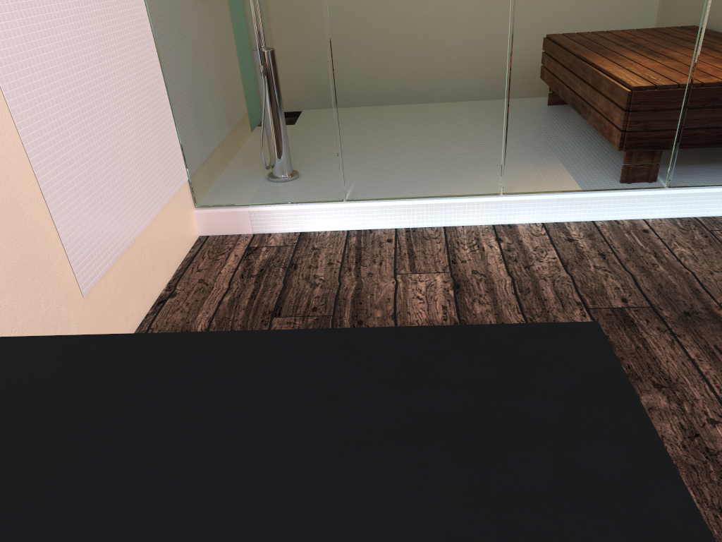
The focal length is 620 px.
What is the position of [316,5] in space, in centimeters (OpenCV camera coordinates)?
(-16, -109, 234)

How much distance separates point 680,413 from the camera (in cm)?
161

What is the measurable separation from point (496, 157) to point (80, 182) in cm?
161

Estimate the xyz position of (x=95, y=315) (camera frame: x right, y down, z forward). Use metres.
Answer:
(-0.80, 0.06, 1.88)

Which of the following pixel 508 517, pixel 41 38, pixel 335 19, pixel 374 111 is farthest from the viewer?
pixel 374 111

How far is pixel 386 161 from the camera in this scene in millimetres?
2634

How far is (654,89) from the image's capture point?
2.43 m

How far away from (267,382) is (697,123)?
8.31ft

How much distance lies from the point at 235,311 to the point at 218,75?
38.4 inches

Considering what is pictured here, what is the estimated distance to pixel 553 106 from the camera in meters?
2.48

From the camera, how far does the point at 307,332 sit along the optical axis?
60 cm

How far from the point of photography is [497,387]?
19.9 inches

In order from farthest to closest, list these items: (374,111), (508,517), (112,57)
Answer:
(374,111)
(112,57)
(508,517)

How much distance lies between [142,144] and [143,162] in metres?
0.07

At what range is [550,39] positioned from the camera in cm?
235

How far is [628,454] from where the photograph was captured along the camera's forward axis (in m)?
0.43

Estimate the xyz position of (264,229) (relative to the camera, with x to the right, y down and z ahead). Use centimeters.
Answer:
(-44, -30, 281)

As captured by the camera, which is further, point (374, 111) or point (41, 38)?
point (374, 111)

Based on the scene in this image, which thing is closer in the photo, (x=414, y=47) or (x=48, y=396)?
(x=48, y=396)

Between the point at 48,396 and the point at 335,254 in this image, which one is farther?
the point at 335,254

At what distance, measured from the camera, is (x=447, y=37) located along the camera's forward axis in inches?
93.3

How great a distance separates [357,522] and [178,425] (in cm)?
17

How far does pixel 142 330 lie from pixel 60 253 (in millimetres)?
505
